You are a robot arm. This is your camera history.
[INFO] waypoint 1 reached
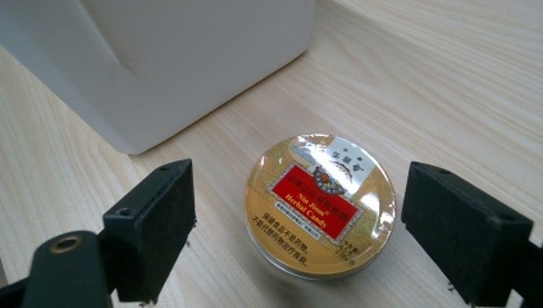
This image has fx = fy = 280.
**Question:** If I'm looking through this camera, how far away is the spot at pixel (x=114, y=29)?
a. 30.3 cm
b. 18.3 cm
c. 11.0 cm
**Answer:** c

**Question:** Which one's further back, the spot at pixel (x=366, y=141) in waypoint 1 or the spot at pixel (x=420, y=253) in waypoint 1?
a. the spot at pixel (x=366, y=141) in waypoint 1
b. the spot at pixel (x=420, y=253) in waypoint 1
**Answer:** a

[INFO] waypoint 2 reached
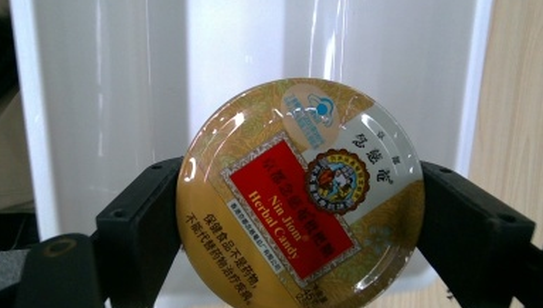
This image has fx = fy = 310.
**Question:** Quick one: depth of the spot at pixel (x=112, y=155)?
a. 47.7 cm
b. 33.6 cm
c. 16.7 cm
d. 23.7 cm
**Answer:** d

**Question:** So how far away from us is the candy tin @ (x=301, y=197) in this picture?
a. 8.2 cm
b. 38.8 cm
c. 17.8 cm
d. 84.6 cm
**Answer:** a

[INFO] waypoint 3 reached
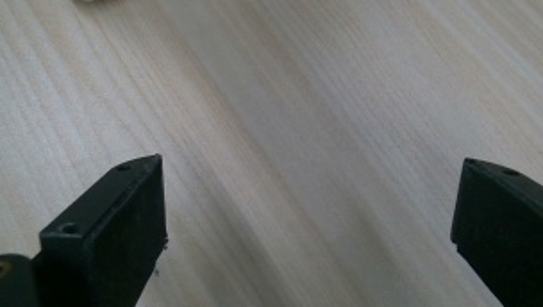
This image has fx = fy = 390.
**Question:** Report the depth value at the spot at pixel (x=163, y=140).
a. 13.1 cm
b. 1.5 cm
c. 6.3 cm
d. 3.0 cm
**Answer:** a

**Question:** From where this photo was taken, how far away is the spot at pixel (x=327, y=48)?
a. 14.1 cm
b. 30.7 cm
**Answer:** a

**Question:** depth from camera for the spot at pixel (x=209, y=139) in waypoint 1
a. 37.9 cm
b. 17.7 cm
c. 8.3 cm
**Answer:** b

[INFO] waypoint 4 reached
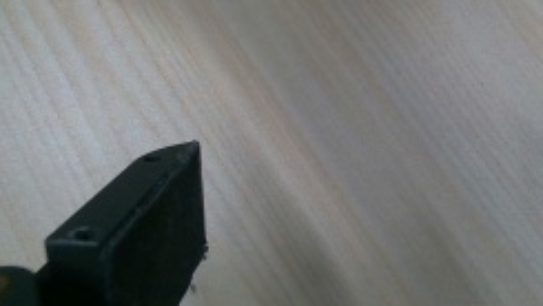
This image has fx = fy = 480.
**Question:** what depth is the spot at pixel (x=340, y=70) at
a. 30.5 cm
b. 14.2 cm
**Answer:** b

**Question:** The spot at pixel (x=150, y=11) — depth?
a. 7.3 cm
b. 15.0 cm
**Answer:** b

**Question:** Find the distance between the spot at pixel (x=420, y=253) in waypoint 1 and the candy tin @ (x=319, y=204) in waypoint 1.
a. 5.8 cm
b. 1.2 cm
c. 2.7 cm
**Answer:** a

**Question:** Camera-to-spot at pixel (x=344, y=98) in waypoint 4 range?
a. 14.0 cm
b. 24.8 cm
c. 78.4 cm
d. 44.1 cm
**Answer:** a

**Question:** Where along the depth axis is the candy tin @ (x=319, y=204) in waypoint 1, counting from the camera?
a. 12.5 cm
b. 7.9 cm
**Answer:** a

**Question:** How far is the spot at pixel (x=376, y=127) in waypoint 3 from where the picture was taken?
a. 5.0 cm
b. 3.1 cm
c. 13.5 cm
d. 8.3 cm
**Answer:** c

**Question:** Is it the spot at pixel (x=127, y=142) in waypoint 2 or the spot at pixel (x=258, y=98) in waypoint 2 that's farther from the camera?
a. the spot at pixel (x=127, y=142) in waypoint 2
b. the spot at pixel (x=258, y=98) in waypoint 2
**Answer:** a

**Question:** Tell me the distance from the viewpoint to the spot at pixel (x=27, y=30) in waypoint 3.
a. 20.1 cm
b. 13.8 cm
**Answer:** b

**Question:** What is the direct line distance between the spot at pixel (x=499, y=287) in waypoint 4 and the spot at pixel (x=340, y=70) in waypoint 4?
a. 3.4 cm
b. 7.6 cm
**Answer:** b

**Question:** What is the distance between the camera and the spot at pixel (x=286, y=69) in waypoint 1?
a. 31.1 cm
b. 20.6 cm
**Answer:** b

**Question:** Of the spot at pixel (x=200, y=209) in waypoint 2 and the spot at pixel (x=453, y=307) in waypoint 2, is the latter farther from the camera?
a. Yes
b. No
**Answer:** a

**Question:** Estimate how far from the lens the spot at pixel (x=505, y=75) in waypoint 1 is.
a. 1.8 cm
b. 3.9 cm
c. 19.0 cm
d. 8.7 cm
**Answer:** c

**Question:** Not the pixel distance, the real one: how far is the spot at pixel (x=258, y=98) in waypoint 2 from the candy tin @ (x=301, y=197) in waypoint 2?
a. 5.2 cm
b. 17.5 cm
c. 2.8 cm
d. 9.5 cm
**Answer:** c

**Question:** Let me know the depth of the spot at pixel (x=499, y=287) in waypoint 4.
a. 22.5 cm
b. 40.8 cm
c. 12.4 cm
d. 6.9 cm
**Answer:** c

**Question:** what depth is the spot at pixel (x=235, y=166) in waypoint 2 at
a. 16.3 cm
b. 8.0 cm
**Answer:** b

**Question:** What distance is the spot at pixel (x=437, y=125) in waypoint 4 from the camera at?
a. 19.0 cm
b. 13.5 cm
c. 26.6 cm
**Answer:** b

